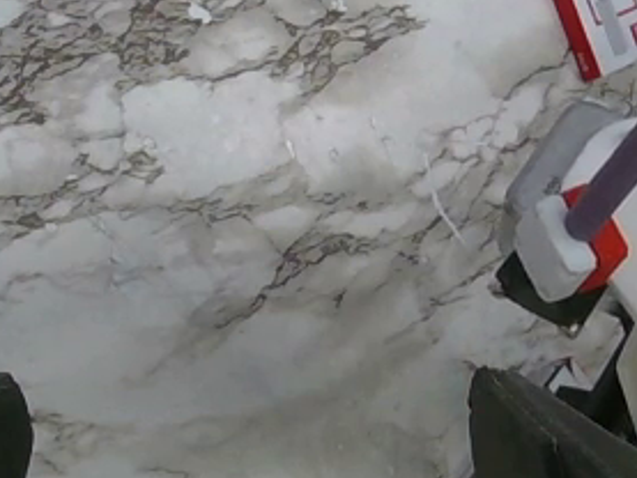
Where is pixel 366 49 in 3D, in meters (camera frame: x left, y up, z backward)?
(-0.018, 0.071, -0.344)

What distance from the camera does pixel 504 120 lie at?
36.9cm

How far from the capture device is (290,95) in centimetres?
32.8

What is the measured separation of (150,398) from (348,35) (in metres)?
0.15

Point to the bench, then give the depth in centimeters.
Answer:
(240, 60), 32.1 centimeters

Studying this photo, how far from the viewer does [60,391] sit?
0.28m

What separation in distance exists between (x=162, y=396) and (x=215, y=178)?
0.252 feet

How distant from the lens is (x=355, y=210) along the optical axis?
0.34m

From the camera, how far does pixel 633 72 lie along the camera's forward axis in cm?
40.2

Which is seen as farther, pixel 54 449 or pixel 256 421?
pixel 256 421

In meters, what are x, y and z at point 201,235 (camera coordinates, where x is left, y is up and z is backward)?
(0.040, 0.001, -0.309)

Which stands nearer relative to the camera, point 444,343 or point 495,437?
point 495,437

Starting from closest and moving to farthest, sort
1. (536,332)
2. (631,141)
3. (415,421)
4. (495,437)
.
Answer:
(495,437) < (631,141) < (415,421) < (536,332)

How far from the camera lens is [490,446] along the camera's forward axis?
0.14m

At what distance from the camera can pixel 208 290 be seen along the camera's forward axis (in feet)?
1.01

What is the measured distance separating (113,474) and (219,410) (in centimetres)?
4.1

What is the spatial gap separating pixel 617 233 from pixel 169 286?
6.40 inches

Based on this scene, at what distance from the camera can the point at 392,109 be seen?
13.64 inches
